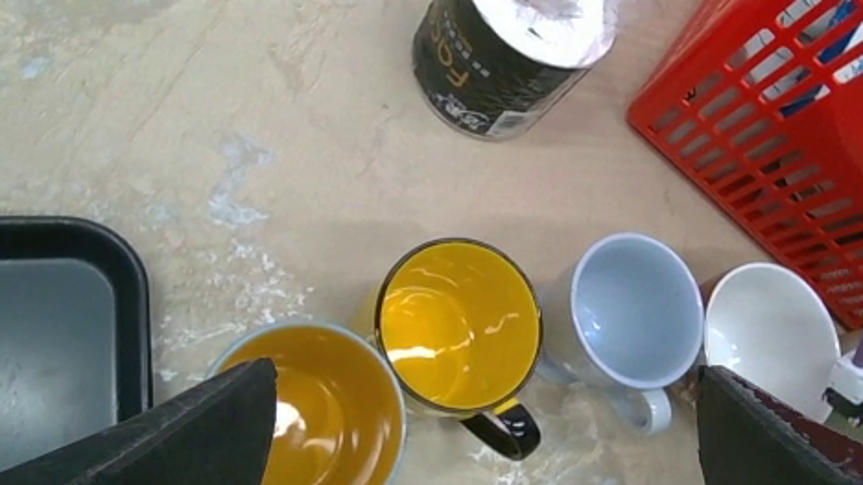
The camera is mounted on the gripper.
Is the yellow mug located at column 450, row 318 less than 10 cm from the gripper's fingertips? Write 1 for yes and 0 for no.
0

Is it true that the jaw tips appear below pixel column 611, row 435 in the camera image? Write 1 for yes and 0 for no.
0

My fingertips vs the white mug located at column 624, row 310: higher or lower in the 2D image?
lower

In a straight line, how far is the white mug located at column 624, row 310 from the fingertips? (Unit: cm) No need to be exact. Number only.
30

